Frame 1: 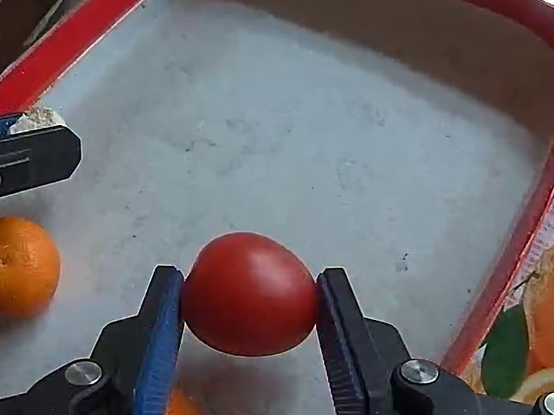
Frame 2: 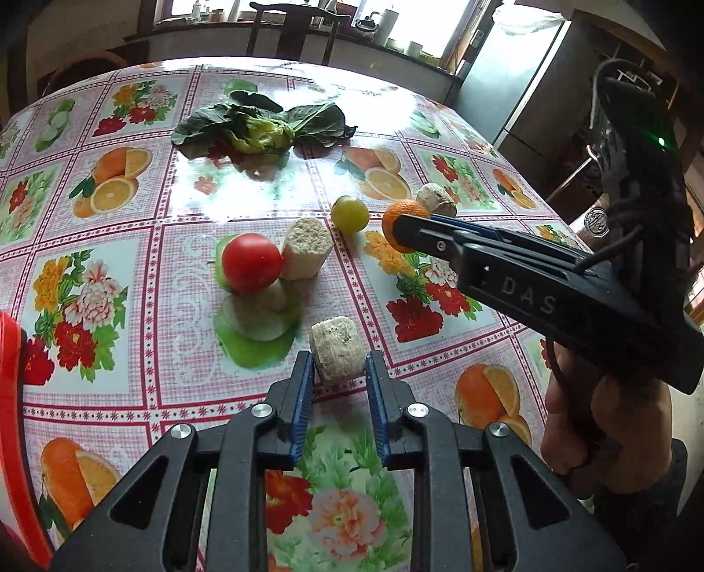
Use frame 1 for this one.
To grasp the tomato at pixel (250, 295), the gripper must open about 3 cm.
